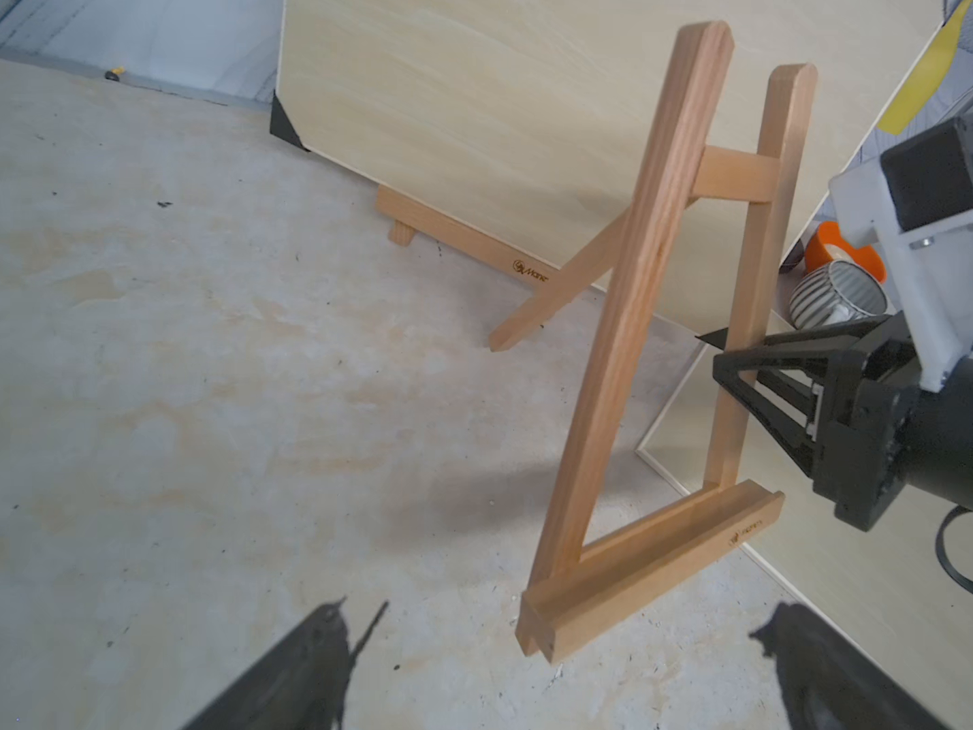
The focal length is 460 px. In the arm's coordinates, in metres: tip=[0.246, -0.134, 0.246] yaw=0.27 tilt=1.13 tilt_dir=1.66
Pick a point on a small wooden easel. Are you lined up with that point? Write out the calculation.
Small wooden easel: at (589, 583)
Where the gripper would land if it went straight down: (412, 680)
Gap right in the image: about 0.063 m
Gap up in the image: about 0.031 m
Image right, in the arm's axes = (cos(yaw), sin(yaw)) = (cos(0.27), sin(0.27)) = (0.964, 0.267)
Image up, in the arm's axes = (-sin(yaw), cos(yaw)) = (-0.267, 0.964)
Move = gap right * image right + gap up * image up = 0.063 * (0.964, 0.267) + 0.031 * (-0.267, 0.964) = (0.052, 0.047) m
New position = tip + move = (0.246, -0.134) + (0.052, 0.047) = (0.298, -0.087) m
Distance to move = sqrt(0.052^2 + 0.047^2) = 0.070 m
Lined up (within 0.02 m)? 0.070 >= 0.02, so no
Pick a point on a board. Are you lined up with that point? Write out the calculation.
Board: at (476, 50)
Where the gripper would land if it went straight down: (412, 680)
Gap right in the image: about -0.035 m, after correcting for the viewing angle (in raw pixels, the point is right of the landing spot)
Gap up in the image: about 0.355 m
Image right, in the arm's axes = (cos(yaw), sin(yaw)) = (cos(0.27), sin(0.27)) = (0.964, 0.267)
Image up, in the arm's axes = (-sin(yaw), cos(yaw)) = (-0.267, 0.964)
Move = gap right * image right + gap up * image up = -0.035 * (0.964, 0.267) + 0.355 * (-0.267, 0.964) = (-0.129, 0.333) m
New position = tip + move = (0.246, -0.134) + (-0.129, 0.333) = (0.117, 0.199) m
Distance to move = sqrt((-0.129)^2 + 0.333^2) = 0.357 m
Lined up (within 0.02 m)? 0.357 >= 0.02, so no
